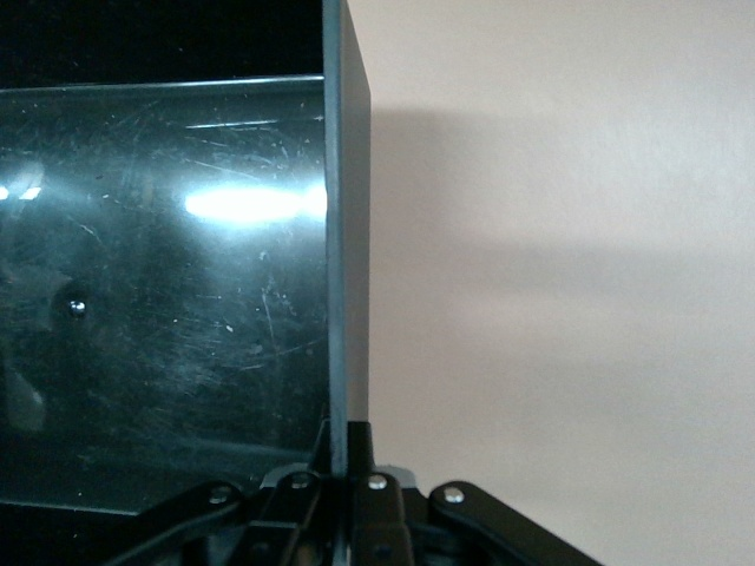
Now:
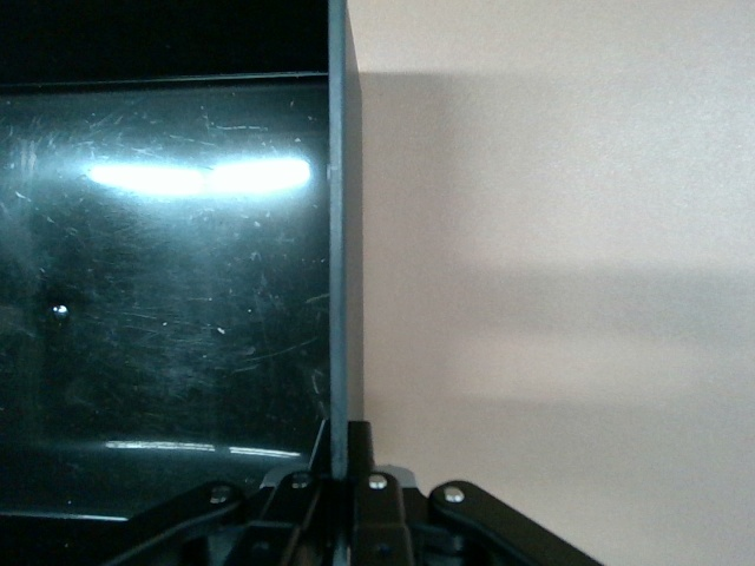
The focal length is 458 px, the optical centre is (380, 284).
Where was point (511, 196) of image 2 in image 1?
[583, 273]
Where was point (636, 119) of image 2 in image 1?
[671, 226]
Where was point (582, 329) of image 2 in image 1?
[622, 364]
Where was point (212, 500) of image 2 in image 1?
on the gripper
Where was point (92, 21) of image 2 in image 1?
moved
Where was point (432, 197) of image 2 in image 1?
[529, 272]
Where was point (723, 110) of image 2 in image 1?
[727, 224]
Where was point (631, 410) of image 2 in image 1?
[650, 418]
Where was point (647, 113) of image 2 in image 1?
[678, 223]
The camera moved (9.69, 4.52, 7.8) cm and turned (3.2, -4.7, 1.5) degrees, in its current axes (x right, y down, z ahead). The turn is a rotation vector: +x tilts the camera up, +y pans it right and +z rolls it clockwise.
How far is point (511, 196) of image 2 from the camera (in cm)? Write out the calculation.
Same point in image 1: (583, 273)
Lens distortion: small
With the camera's turn undone = (583, 273) rotated by (-3.2, 4.7, -1.5) degrees = (630, 293)
Disparity in x = 630 - 511 = 119 px
Pixels from centre = 630 - 380 = 250 px
Depth = (focal length * move right - pixels from centre * move ahead) / disparity = (458 * 9.69 - 250 * 7.8) / 119 = (4438.02 - 1950) / 119 = 2488.02 / 119 = 20.9 cm
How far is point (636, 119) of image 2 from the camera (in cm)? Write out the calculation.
Same point in image 1: (671, 226)
Lens distortion: small
With the camera's turn undone = (671, 226) rotated by (-3.2, 4.7, -1.5) degrees = (723, 241)
Disparity in y = 241 - 119 = 122 px
Pixels from centre = 241 - 284 = -43 px
Depth = (focal length * move down - pixels from centre * move ahead) / disparity = (458 * 4.52 - (-43) * 7.8) / 122 = (2070.16 - (-335.4)) / 122 = 2405.56 / 122 = 19.7 cm
